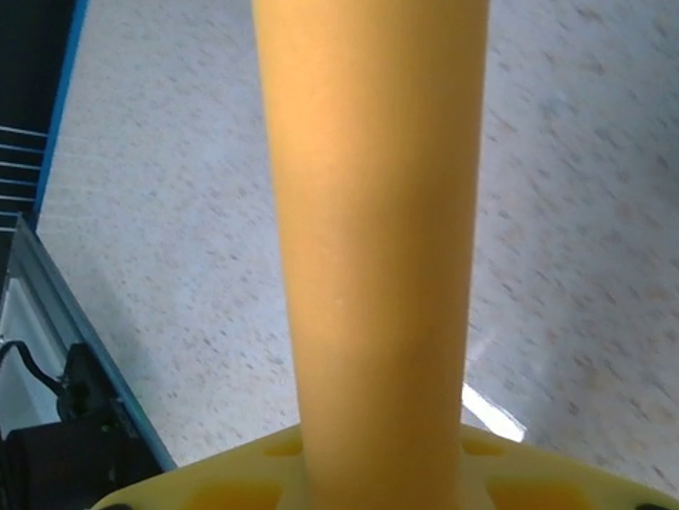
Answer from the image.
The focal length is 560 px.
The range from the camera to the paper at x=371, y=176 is 4 cm.
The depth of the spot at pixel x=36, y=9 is 51 cm.
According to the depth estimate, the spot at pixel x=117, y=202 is 44 cm from the camera.
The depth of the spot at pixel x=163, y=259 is 39 cm.
